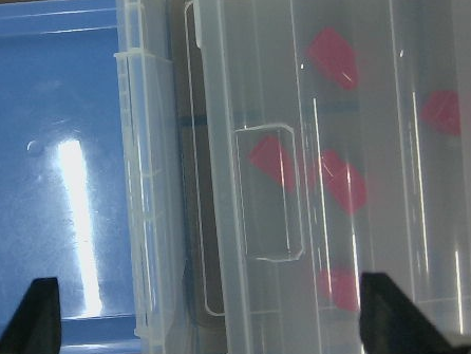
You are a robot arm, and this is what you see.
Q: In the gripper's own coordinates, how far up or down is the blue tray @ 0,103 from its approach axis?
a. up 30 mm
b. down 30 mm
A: a. up 30 mm
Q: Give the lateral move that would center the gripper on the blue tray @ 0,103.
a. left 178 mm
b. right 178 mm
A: a. left 178 mm
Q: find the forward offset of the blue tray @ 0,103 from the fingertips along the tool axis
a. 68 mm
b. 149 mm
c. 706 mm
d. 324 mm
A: d. 324 mm
